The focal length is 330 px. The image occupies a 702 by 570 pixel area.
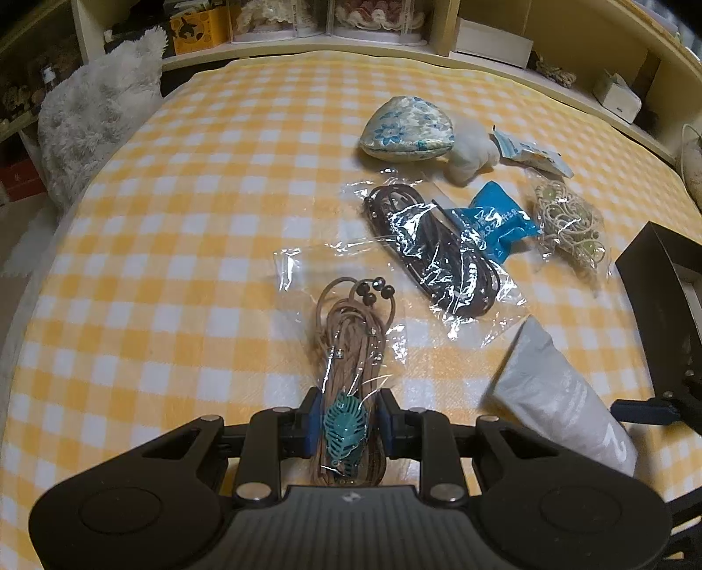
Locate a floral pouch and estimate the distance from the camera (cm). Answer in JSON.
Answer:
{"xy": [404, 132], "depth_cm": 24.0}

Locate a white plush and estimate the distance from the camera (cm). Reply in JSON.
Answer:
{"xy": [470, 154], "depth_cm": 24.7}

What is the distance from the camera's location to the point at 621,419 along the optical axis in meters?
0.176

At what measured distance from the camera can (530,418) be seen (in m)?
0.166

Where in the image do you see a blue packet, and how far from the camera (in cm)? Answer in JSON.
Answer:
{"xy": [496, 224], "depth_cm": 23.4}

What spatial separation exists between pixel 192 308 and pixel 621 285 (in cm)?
38.2

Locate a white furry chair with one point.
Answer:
(92, 110)

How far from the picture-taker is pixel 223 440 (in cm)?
9.0

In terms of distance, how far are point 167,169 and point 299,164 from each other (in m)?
0.122

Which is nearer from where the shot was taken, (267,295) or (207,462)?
(207,462)

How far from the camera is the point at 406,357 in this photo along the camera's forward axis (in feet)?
0.634

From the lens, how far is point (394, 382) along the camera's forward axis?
0.608ft

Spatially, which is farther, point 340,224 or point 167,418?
point 340,224

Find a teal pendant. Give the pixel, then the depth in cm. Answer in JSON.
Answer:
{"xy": [346, 425], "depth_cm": 14.1}

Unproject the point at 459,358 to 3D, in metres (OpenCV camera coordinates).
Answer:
(0.069, 0.024, 0.197)

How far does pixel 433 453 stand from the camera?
7.8cm

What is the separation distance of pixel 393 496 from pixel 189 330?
6.51 inches

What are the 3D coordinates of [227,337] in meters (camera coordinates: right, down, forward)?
(-0.073, 0.010, 0.185)

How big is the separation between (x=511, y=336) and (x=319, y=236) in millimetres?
152

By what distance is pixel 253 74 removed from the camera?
35.2 cm

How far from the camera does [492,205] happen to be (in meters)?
0.239

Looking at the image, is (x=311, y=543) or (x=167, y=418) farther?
(x=167, y=418)
